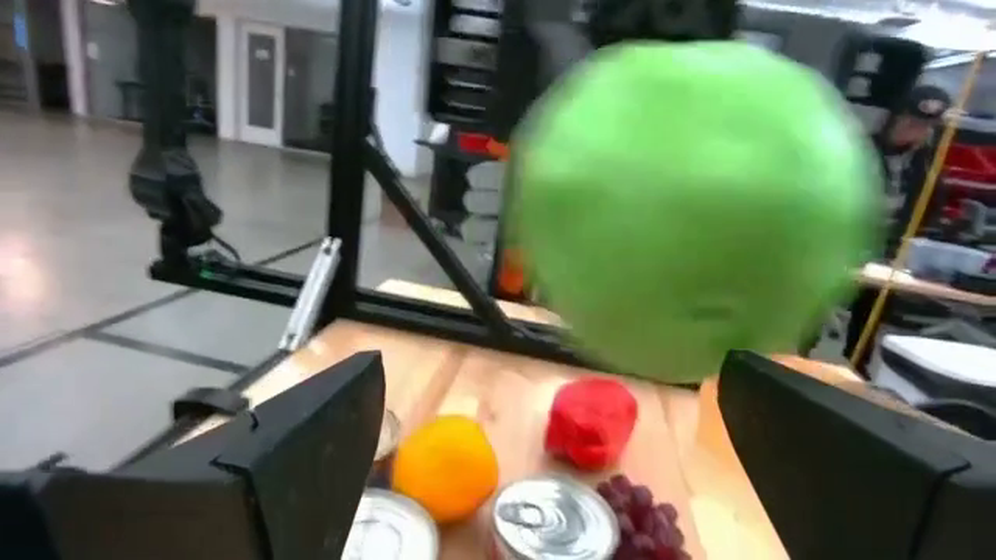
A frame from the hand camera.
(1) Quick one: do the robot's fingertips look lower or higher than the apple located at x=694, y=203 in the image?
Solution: lower
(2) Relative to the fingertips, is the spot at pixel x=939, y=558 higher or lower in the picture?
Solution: lower
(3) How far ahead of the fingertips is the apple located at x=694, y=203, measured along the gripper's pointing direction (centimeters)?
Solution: roughly 0.7 cm
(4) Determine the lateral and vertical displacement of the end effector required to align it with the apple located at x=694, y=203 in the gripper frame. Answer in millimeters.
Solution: right: 29 mm, up: 35 mm
